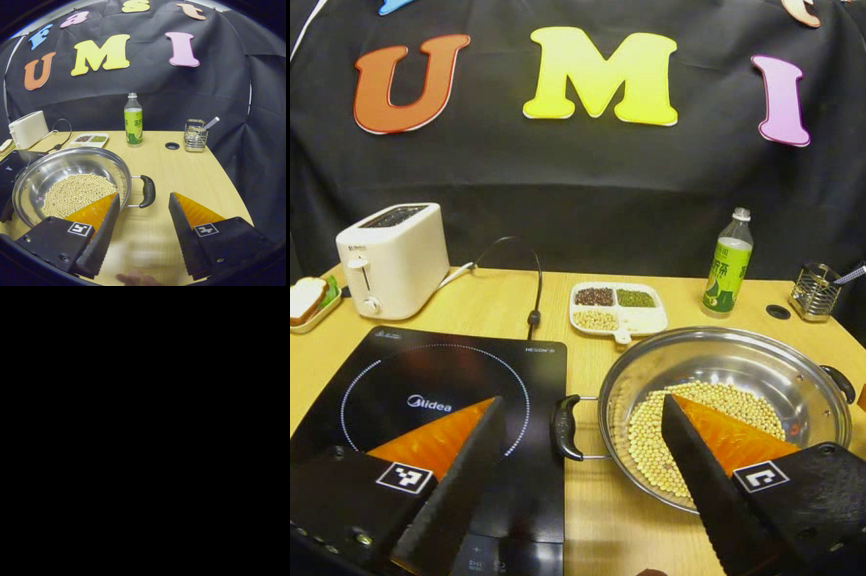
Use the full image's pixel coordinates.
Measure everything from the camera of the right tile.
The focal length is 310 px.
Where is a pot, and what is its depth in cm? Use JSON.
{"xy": [725, 403], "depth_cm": 29.6}
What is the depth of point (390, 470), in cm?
6.2
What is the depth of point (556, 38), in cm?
50.6
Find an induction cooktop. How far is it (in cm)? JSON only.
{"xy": [429, 394], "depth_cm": 24.9}
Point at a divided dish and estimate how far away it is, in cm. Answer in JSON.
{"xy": [617, 304], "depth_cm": 50.1}
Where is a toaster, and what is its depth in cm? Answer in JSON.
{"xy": [391, 259], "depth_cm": 38.2}
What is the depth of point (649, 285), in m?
0.609
